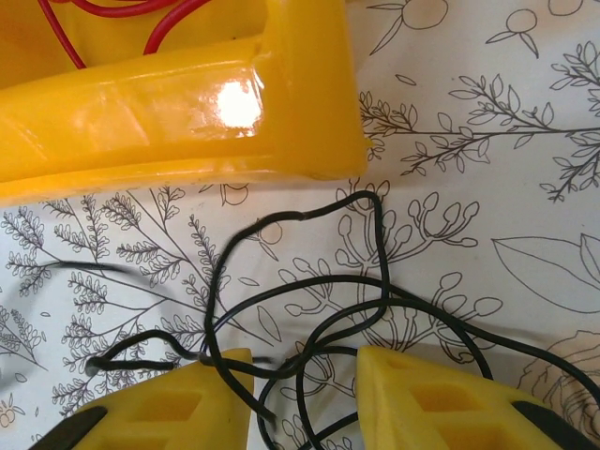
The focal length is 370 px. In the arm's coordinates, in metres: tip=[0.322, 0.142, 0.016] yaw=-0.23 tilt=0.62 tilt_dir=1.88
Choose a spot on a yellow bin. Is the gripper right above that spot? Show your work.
Yellow bin: pixel (188, 103)
Going straight down, the gripper lands at: (313, 359)
Offset right in the picture ≈ -0.008 m
Offset up in the picture ≈ 0.055 m
Picture right, in the arm's axes = (cos(yaw), sin(yaw)) = (cos(-0.23), sin(-0.23)) = (0.974, -0.228)
Picture up, in the arm's axes = (-sin(yaw), cos(yaw)) = (0.228, 0.974)
Move = offset right × picture right + offset up × picture up = -0.008 × (0.974, -0.228) + 0.055 × (0.228, 0.974) = (0.005, 0.055) m
Goal = tip + move = (0.322, 0.142) + (0.005, 0.055) = (0.327, 0.197) m
Length of the move = √(0.005² + 0.055²) = 0.055 m
Lined up (within 0.02 m)? 0.055 ≥ 0.02, so no
